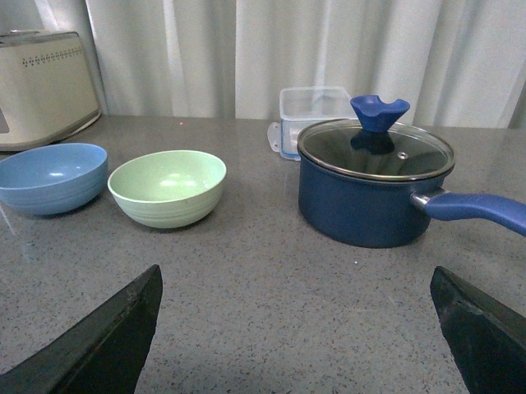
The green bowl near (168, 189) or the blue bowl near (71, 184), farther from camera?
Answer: The green bowl.
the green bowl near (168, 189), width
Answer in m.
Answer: 0.122 meters.
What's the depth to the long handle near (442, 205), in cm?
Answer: 27.8 centimeters.
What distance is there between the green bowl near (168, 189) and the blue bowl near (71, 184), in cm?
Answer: 11.1 centimeters.
